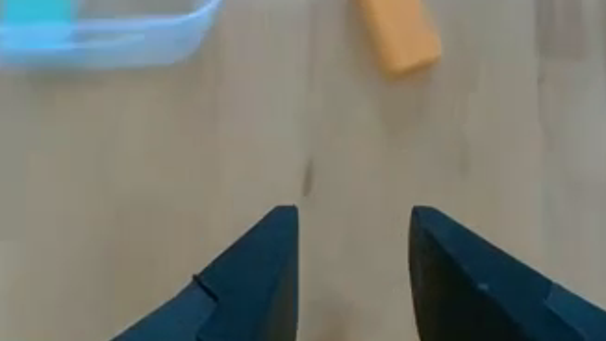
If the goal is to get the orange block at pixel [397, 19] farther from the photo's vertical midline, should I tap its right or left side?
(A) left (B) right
A

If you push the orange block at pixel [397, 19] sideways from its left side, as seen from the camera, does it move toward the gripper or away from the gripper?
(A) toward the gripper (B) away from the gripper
B

